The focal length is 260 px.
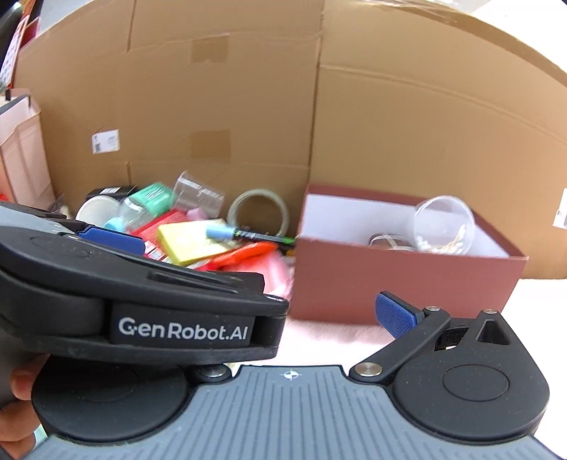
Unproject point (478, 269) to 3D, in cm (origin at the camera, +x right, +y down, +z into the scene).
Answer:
(19.9, 4.2, 23.1)

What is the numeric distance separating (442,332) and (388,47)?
39.9 centimetres

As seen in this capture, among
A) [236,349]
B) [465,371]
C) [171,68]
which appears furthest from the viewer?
[171,68]

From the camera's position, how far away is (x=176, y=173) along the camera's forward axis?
0.42 meters

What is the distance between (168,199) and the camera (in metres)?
0.40

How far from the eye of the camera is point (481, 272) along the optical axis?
0.23 m

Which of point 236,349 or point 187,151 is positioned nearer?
point 236,349

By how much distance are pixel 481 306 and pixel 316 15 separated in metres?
0.46

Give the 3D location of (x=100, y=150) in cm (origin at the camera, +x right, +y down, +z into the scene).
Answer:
(-38.4, -15.9, 41.1)

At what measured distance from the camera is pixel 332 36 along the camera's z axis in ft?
1.03

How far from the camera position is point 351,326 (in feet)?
0.92

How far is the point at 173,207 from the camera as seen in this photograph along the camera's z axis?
0.38 metres

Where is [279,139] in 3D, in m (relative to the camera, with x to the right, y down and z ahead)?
(-0.020, -0.138, 0.389)

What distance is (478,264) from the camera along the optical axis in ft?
0.75

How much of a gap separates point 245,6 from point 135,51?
0.688ft

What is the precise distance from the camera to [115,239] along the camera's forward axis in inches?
5.54

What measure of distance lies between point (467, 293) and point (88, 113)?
695 millimetres

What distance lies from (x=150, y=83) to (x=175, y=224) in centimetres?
25.6

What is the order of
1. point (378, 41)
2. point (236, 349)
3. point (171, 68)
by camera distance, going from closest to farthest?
point (236, 349)
point (378, 41)
point (171, 68)

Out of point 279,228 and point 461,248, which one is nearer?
point 461,248

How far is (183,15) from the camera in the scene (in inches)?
11.94

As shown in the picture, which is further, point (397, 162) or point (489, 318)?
point (397, 162)

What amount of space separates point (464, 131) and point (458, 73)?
0.321 ft
